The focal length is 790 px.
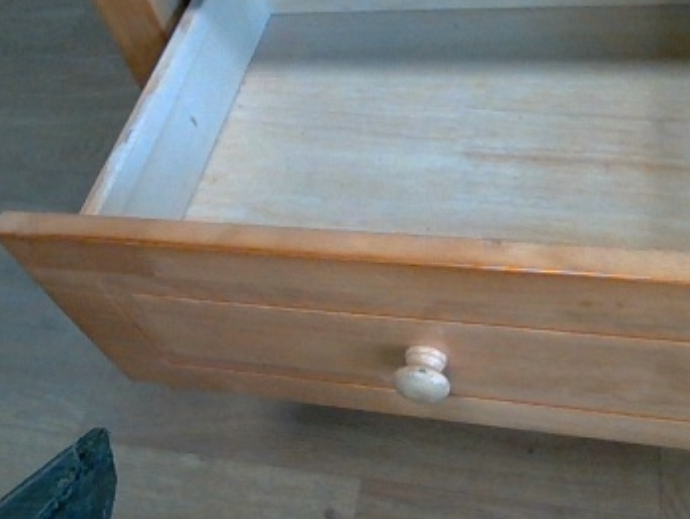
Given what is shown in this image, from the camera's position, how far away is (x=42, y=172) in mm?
985

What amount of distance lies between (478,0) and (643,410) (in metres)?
0.299

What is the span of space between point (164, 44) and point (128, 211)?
0.130 meters

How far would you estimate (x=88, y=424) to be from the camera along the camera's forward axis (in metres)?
0.754

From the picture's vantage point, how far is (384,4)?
1.768ft

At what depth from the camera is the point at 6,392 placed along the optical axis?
800 mm

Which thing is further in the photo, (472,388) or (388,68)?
(388,68)

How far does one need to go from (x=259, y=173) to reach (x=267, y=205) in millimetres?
25

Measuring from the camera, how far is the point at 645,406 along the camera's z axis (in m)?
0.336

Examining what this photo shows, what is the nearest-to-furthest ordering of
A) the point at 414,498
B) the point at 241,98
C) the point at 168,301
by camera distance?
the point at 168,301
the point at 241,98
the point at 414,498

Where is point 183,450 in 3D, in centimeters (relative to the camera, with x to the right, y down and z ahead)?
(-14.5, 17.3, 71.4)

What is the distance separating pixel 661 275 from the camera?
0.263m

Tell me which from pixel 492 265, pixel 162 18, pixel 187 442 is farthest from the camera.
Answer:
pixel 187 442

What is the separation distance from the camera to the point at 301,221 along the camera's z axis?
0.449m

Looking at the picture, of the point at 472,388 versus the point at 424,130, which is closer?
the point at 472,388

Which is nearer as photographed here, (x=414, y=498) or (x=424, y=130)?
(x=424, y=130)

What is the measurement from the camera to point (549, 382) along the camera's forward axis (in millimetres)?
339

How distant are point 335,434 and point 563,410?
1.182 ft

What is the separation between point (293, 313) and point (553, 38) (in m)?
0.269

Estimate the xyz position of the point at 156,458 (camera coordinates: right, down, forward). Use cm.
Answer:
(-17.1, 18.0, 71.5)

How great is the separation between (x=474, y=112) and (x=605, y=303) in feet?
0.714

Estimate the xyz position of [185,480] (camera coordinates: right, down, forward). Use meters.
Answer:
(-0.140, 0.195, 0.697)

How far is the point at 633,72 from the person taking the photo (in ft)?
1.513
